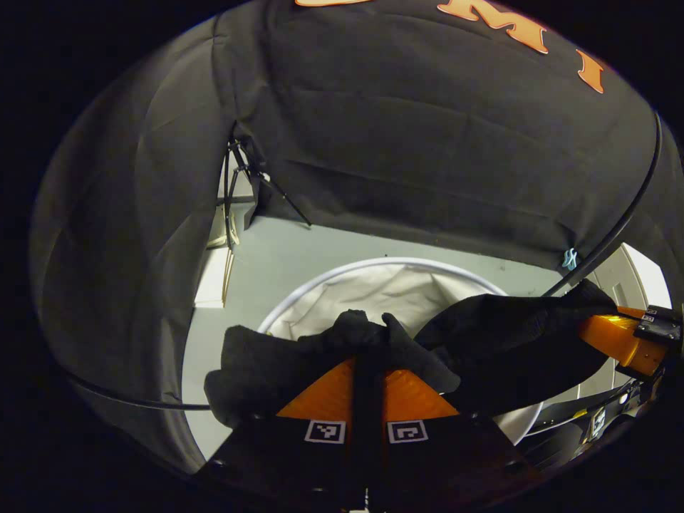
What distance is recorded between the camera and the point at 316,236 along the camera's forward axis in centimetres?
96.7

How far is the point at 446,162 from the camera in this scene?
654mm

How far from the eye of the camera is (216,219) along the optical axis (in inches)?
33.38

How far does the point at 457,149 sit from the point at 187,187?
2.898 ft

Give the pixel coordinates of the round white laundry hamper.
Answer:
[405,288]

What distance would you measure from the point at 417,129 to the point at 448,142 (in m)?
0.11

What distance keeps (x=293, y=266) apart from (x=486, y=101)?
0.94 m

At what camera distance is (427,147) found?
64.1cm

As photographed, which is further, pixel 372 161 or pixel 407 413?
pixel 372 161

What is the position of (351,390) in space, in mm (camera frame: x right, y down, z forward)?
(3, 77, 97)

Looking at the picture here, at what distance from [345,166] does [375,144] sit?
0.15m

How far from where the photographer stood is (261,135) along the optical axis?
0.66m

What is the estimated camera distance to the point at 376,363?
0.12 meters

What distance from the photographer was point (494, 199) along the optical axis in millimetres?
643

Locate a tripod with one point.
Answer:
(254, 182)

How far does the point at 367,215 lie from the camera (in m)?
0.95

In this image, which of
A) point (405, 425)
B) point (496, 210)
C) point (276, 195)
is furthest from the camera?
point (276, 195)

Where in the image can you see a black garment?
[503, 341]

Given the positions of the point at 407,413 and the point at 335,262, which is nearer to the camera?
the point at 407,413

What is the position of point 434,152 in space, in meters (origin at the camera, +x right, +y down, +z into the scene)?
(0.299, -0.401, 0.645)
